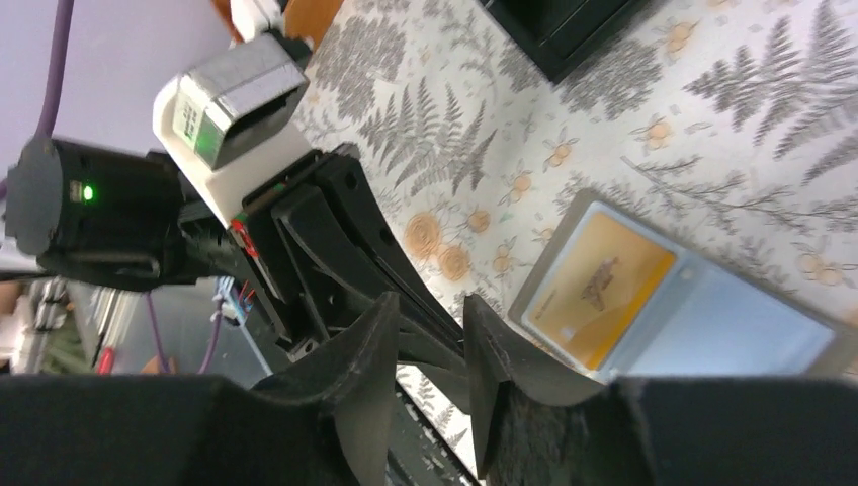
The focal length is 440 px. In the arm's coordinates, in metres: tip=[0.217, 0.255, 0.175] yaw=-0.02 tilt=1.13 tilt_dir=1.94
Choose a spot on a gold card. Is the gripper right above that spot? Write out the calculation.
Gold card: pixel (615, 265)
Going straight down, the gripper lands at: (591, 299)
Error right in the picture: about 0.016 m
Error up in the picture: about 0.020 m
Picture right, in the arm's axes = (cos(yaw), sin(yaw)) = (cos(-0.02), sin(-0.02)) = (1.000, -0.020)
Picture up, in the arm's axes = (-sin(yaw), cos(yaw)) = (0.020, 1.000)
Move = error right * picture right + error up * picture up = 0.016 * (1.000, -0.020) + 0.020 * (0.020, 1.000) = (0.016, 0.020) m
Goal = tip + move = (0.217, 0.255) + (0.016, 0.020) = (0.233, 0.275) m
Length of the move = sqrt(0.016^2 + 0.020^2) = 0.026 m
Lined up (within 0.02 m)? 0.026 >= 0.02, so no
